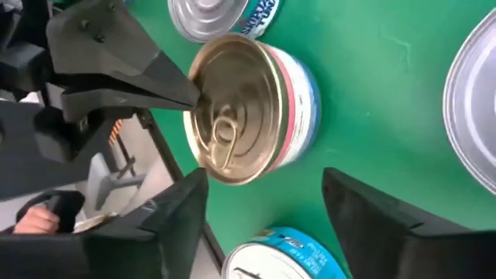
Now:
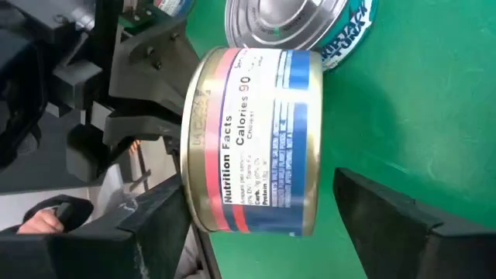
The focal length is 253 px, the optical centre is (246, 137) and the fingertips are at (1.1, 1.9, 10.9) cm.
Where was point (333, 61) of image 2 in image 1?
[259, 30]
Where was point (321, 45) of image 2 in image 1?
[244, 18]
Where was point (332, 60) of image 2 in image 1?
[258, 29]
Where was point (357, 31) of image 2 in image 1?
[272, 3]
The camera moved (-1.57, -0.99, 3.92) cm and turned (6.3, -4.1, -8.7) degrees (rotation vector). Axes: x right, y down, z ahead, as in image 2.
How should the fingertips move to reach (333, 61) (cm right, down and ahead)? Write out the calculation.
In image 1: (259, 30)
Lens distortion: small
With the camera's turn undone = (259, 30) rotated by (-6.3, 4.1, 8.7) degrees = (290, 65)
Parallax in x = 290 - 333 = -43 px
Pixels from centre = 290 - 246 = 44 px
Depth = (focal length · move right - pixels from centre · move ahead) / parallax = (253 · (-1.57) - 44 · 3.92) / (-43) = (-397.21 - 172.48) / (-43) = -569.69 / (-43) = 13.2 cm
Right of the camera = (x - centre x) · depth / focal length = (333 - 246) · 13.2 / 253 = 4.5 cm
Down from the camera = (y - centre y) · depth / focal length = (61 - 137) · 13.2 / 253 = -4.0 cm
From the fingertips = (right, down, depth) - fingertips = (4.5, -4.0, 13.2) - (1.1, 1.9, 10.9) = (3.4, -5.9, 2.3) cm
Between the fingers? no
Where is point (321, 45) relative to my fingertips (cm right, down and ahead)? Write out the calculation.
In image 1: (244, 18)
Lens distortion: small
With the camera's turn undone = (244, 18) rotated by (-6.3, 4.1, 8.7) degrees = (277, 52)
Parallax in x = 277 - 321 = -44 px
Pixels from centre = 277 - 246 = 31 px
Depth = (focal length · move right - pixels from centre · move ahead) / parallax = (253 · (-1.57) - 31 · 3.92) / (-44) = (-397.21 - 121.52) / (-44) = -518.73 / (-44) = 11.8 cm
Right of the camera = (x - centre x) · depth / focal length = (321 - 246) · 11.8 / 253 = 3.5 cm
Down from the camera = (y - centre y) · depth / focal length = (45 - 137) · 11.8 / 253 = -4.3 cm
From the fingertips = (right, down, depth) - fingertips = (3.5, -4.3, 11.8) - (1.1, 1.9, 10.9) = (2.4, -6.2, 0.9) cm
Between the fingers? no
